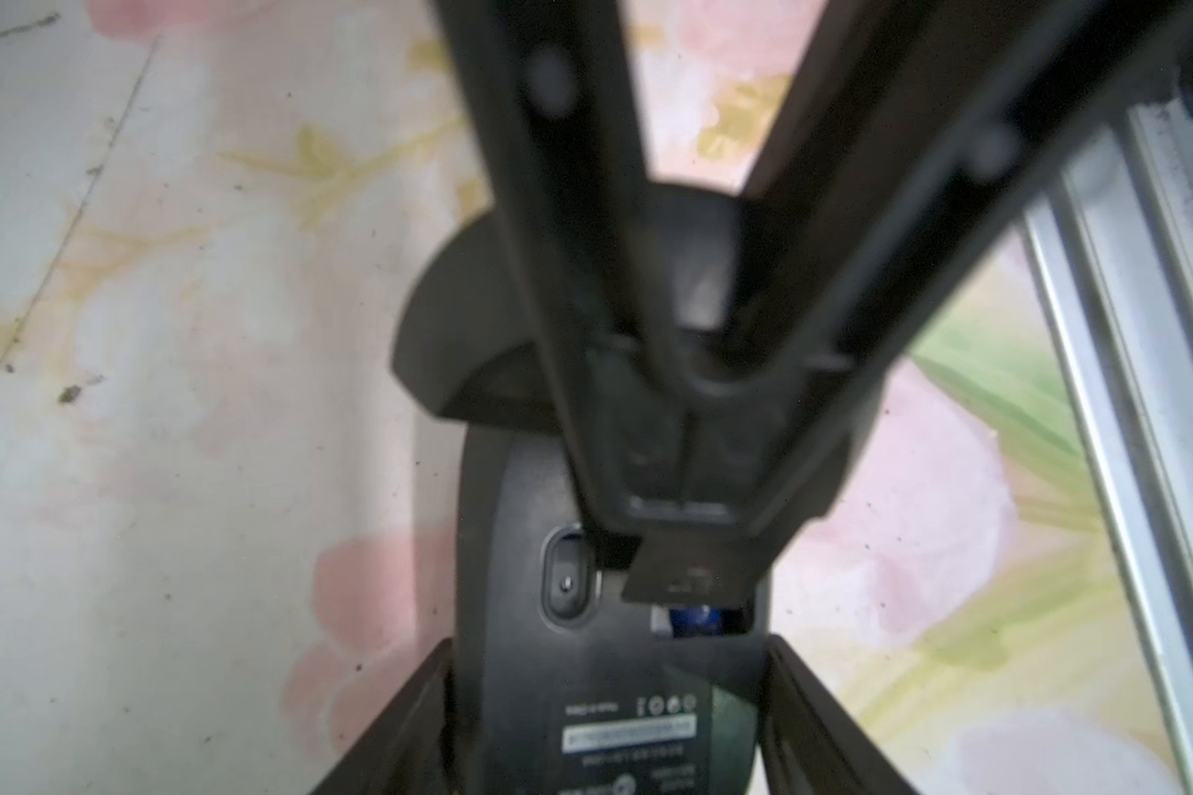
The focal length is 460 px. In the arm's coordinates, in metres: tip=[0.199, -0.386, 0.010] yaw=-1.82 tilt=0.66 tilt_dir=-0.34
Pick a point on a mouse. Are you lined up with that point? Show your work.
Mouse: at (602, 669)
Going straight down, the gripper lands at: (611, 661)
Error right in the image ≈ -0.003 m
Error up in the image ≈ 0.007 m
Image right, in the arm's axes = (cos(yaw), sin(yaw)) = (cos(-1.82), sin(-1.82)) = (-0.247, -0.969)
Image up, in the arm's axes = (-sin(yaw), cos(yaw)) = (0.969, -0.247)
Move = error right * image right + error up * image up = -0.003 * (-0.247, -0.969) + 0.007 * (0.969, -0.247) = (0.008, 0.001) m
Goal = tip + move = (0.199, -0.386) + (0.008, 0.001) = (0.207, -0.385) m
Length of the move = sqrt(0.008^2 + 0.001^2) = 0.008 m
Lined up (within 0.02 m)? 0.008 < 0.02, so yes
